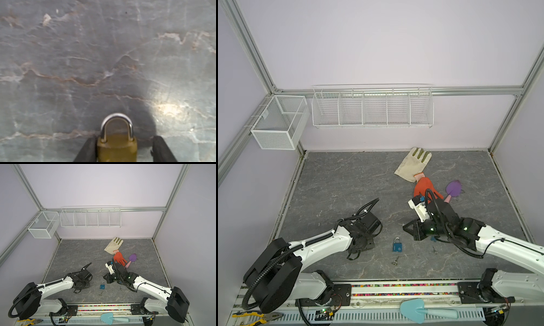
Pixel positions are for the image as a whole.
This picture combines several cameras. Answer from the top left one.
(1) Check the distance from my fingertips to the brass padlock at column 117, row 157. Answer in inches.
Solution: 0.3
